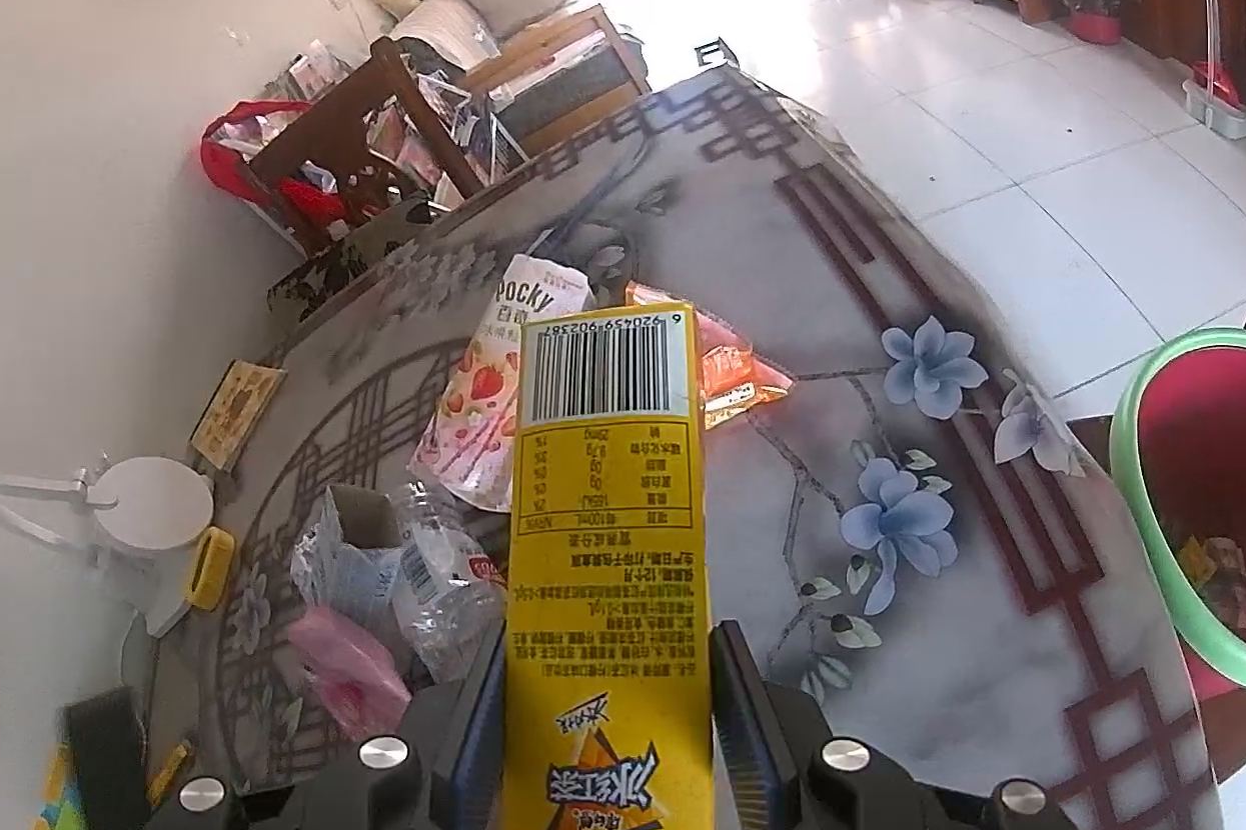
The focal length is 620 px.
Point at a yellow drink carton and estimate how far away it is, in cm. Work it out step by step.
Position in the image: (608, 614)
Endpoints: (505, 643), (708, 641)
Size in pixels = sqrt((708 - 505)^2 + (643 - 641)^2) = 203 px
Physical size ≈ 3.5 cm
Distance = focal length * physical size / size in pixels = 620 * 3.5 / 203 = 10.7 cm
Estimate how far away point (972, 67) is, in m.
1.426
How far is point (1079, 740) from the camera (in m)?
0.175
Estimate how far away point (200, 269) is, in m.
0.899
